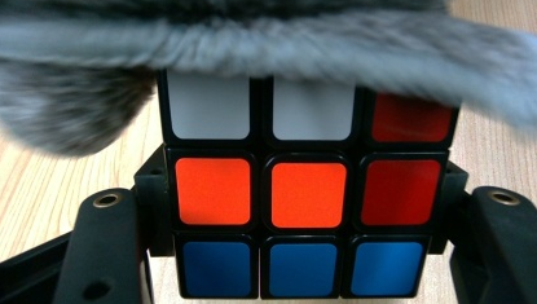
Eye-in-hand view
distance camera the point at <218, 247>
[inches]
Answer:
Roughly 2.7 inches.
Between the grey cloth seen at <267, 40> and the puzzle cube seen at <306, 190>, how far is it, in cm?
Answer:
Roughly 3.4 centimetres.
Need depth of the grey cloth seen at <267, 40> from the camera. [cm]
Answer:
Roughly 5.7 centimetres.
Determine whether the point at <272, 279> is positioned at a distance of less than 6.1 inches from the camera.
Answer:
Yes.
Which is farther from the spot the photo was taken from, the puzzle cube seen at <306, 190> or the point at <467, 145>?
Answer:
The point at <467, 145>.
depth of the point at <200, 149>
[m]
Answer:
Roughly 0.062 metres.
